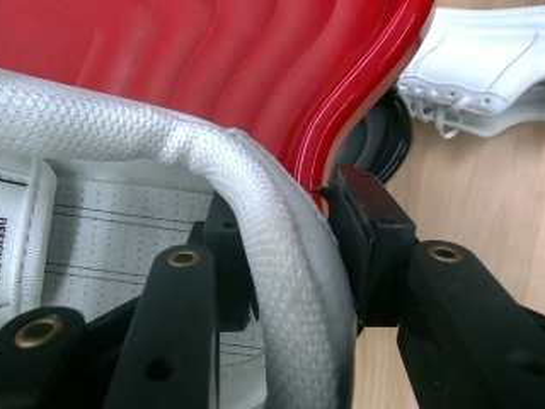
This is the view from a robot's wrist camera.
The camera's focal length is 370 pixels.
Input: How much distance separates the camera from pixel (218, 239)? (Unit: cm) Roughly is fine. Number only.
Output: 8
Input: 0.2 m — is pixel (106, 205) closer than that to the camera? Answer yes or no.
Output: Yes.
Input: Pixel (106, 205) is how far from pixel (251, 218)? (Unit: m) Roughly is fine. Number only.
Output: 0.06
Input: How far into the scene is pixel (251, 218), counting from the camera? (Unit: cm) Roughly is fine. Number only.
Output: 8
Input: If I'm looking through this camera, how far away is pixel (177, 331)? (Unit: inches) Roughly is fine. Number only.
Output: 2
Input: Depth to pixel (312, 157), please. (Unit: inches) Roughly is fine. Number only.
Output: 6
